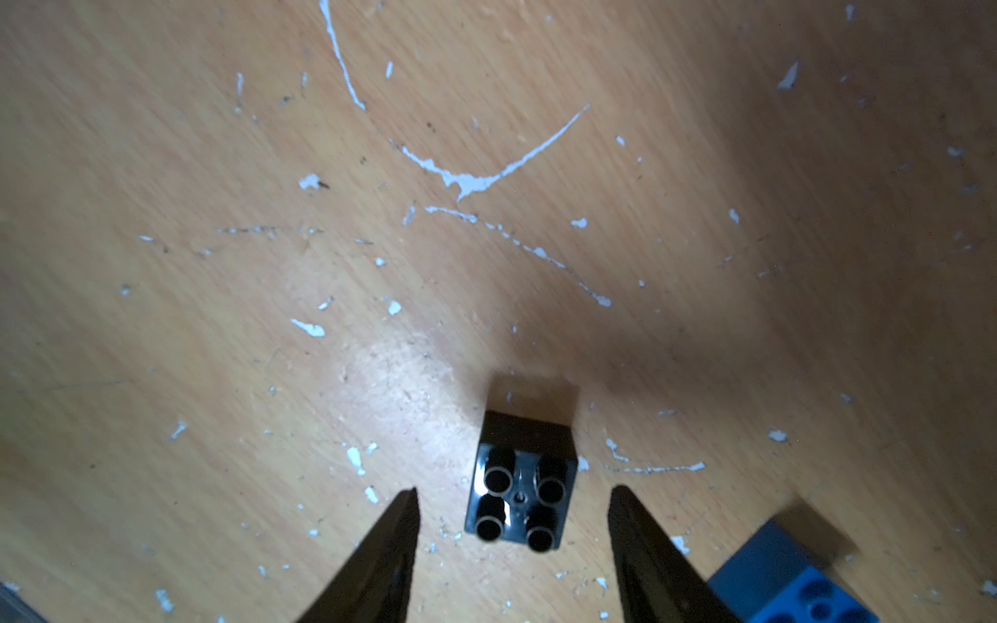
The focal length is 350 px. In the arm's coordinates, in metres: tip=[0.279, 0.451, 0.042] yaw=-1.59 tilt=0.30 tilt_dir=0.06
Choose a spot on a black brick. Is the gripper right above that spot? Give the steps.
Black brick: at (521, 480)
Where the gripper would land: (507, 489)
Error right in the picture ≈ 0.004 m
Error up in the picture ≈ 0.000 m
Picture right, in the arm's axes = (cos(yaw), sin(yaw)) = (cos(-1.59), sin(-1.59)) = (-0.019, -1.000)
Picture up, in the arm's axes = (-sin(yaw), cos(yaw)) = (1.000, -0.019)
Move = error right × picture right + error up × picture up = 0.004 × (-0.019, -1.000) + 0.000 × (1.000, -0.019) = (0.000, -0.004) m
Goal = tip + move = (0.279, 0.451) + (0.000, -0.004) = (0.279, 0.447) m
Distance to move = √(0.000² + (-0.004)²) = 0.004 m
Lined up (within 0.02 m)? 0.004 < 0.02, so yes
